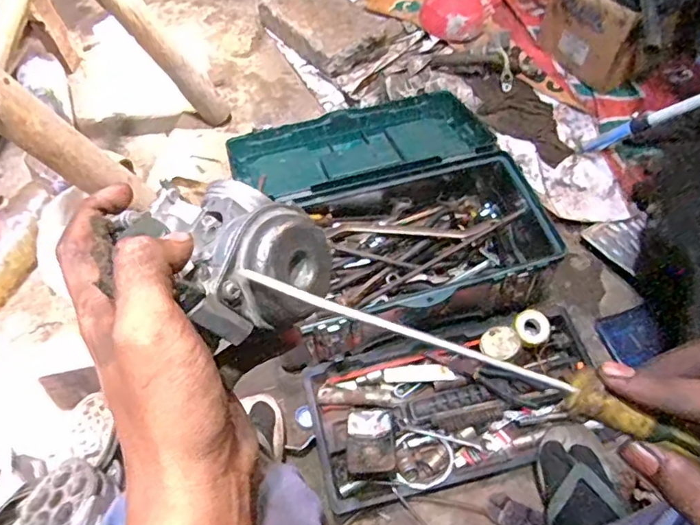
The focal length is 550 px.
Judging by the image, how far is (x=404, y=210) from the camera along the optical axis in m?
0.92

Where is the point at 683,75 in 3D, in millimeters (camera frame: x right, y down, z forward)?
(714, -399, 1158)

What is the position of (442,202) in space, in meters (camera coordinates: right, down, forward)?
(0.157, -0.101, 0.922)

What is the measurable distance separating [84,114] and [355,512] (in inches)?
36.76

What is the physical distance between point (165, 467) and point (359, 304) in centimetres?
66.0

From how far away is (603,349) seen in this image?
0.88 m

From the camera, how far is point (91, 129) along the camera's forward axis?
1101 mm

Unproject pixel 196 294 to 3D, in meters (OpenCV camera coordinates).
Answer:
(-0.064, 0.013, 0.229)

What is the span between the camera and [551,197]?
1005 mm

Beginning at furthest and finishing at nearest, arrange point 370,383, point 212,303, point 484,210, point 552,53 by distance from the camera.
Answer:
point 552,53 → point 484,210 → point 370,383 → point 212,303

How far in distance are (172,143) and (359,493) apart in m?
0.74

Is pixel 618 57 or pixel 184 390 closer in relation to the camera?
pixel 184 390

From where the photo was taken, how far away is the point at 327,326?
728 mm

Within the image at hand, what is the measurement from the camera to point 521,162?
41.48 inches

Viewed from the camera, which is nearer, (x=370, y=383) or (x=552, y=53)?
(x=370, y=383)

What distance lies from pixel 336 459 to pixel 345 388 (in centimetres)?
10.3

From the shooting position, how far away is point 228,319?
23.9 cm

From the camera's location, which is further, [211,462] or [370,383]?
[370,383]

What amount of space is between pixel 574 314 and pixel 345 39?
0.72 meters

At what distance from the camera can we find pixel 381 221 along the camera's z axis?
2.950 ft

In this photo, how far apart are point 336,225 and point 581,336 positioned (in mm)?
434

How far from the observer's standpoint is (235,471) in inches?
9.15

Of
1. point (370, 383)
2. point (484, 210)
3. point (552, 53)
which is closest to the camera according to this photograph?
point (370, 383)
